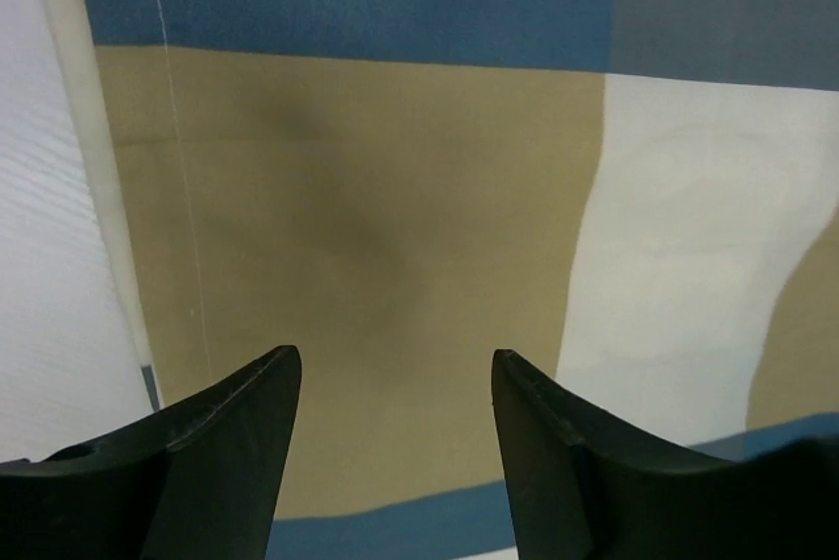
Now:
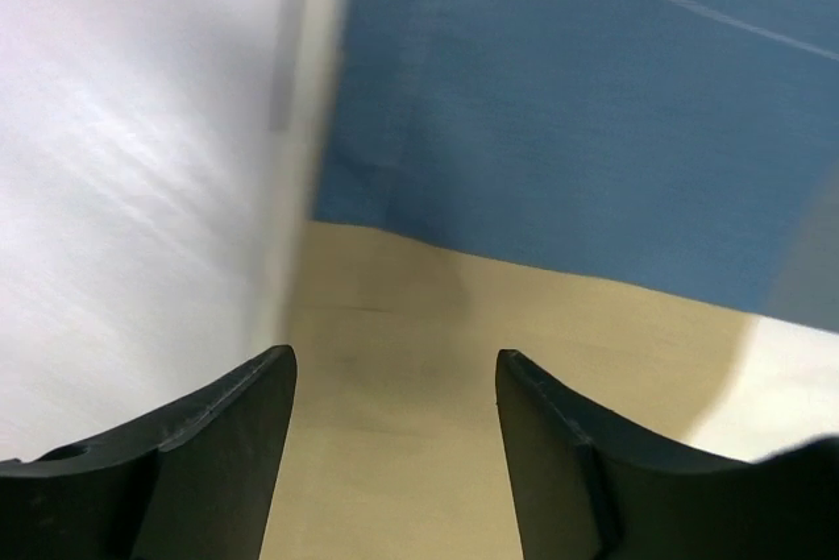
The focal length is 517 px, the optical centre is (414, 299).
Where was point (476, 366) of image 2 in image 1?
[359, 201]
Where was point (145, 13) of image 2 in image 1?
out of view
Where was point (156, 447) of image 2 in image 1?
on the gripper
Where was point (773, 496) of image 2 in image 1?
on the gripper
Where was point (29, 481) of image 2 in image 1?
on the gripper
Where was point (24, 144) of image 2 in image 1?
out of view
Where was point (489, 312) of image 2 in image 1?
[353, 137]
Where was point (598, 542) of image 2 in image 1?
on the gripper
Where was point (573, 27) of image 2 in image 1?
out of view
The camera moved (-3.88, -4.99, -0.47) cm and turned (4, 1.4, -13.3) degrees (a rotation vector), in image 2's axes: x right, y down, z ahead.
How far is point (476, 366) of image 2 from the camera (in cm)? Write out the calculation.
Same point in image 1: (359, 201)
Lens distortion: small
With the camera's turn undone = (359, 201) rotated by (-4, -1.4, 13.3) degrees = (367, 226)
Shift in y = 226 - 366 = -140 px
Pixels from centre = 226 - 299 = -73 px
Depth = (focal length * move down - pixels from centre * move ahead) / shift = (517 * (-4.99) - (-73) * (-0.47)) / (-140) = (-2579.83 - 34.31) / (-140) = -2614.14 / (-140) = 18.7 cm
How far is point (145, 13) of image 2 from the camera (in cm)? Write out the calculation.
Same point in image 1: out of view, so can't triangulate
Depth by eye ~ 12.4 cm
